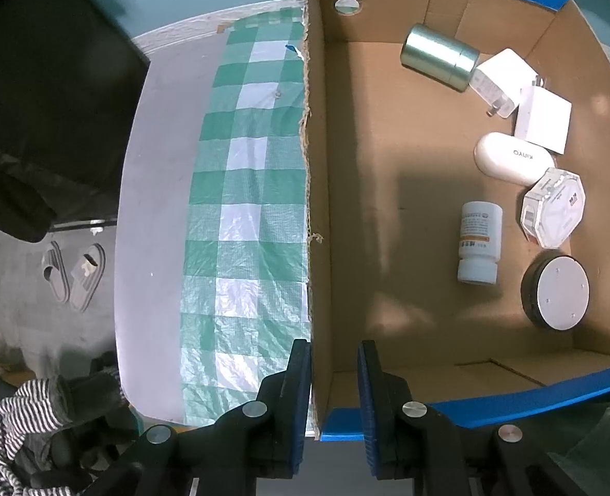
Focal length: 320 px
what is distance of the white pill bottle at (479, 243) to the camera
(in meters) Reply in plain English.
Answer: From the viewpoint of this photo, the white pill bottle at (479, 243) is 0.19m away.
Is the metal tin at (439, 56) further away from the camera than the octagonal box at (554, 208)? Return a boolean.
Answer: true
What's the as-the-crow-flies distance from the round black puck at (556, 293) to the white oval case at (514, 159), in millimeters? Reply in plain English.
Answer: The segment joining the round black puck at (556, 293) and the white oval case at (514, 159) has a length of 109mm.
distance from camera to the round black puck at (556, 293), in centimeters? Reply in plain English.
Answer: Measured from the camera, the round black puck at (556, 293) is 18cm away.
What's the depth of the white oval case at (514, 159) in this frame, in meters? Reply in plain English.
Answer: In this image, the depth of the white oval case at (514, 159) is roughly 0.20m.
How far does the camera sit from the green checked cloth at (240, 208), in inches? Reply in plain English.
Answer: The green checked cloth at (240, 208) lies at roughly 10in from the camera.
